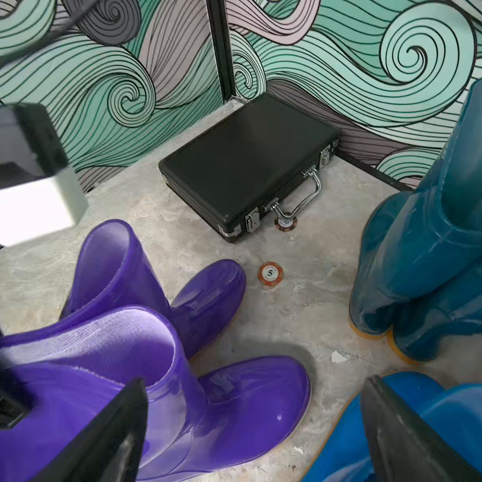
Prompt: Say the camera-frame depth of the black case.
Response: 48.2 centimeters

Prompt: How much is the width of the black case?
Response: 20.5 centimeters

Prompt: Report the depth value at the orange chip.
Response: 43.4 centimeters

